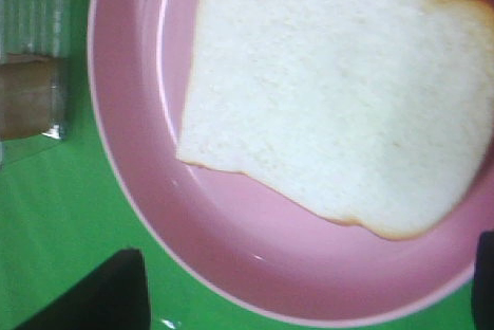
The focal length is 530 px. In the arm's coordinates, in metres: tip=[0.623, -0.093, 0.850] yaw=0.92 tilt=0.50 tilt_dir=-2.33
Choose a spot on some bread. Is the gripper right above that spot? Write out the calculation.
Bread: at (345, 86)
Where the gripper would land: (406, 166)
Error right in the image ~ -0.026 m
Error up in the image ~ 0.027 m
Image right, in the arm's axes = (cos(yaw), sin(yaw)) = (cos(0.92), sin(0.92)) = (0.606, 0.796)
Image up, in the arm's axes = (-sin(yaw), cos(yaw)) = (-0.796, 0.606)
Move = error right * image right + error up * image up = -0.026 * (0.606, 0.796) + 0.027 * (-0.796, 0.606) = (-0.037, -0.004) m
Target = tip + move = (0.623, -0.093) + (-0.037, -0.004) = (0.586, -0.097) m
Length of the move = sqrt((-0.037)**2 + (-0.004)**2) = 0.037 m
Lined up (within 0.02 m)? 0.037 >= 0.02, so no
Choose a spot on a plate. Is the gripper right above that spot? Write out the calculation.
Plate: at (301, 269)
Where the gripper would land: (406, 166)
Error right in the image ~ -0.049 m
Error up in the image ~ -0.063 m
Image right, in the arm's axes = (cos(yaw), sin(yaw)) = (cos(0.92), sin(0.92)) = (0.606, 0.796)
Image up, in the arm's axes = (-sin(yaw), cos(yaw)) = (-0.796, 0.606)
Move = error right * image right + error up * image up = -0.049 * (0.606, 0.796) + (-0.063) * (-0.796, 0.606) = (0.020, -0.077) m
Target = tip + move = (0.623, -0.093) + (0.020, -0.077) = (0.643, -0.170) m
Length of the move = sqrt(0.020**2 + (-0.077)**2) = 0.080 m
Lined up (within 0.02 m)? 0.080 >= 0.02, so no
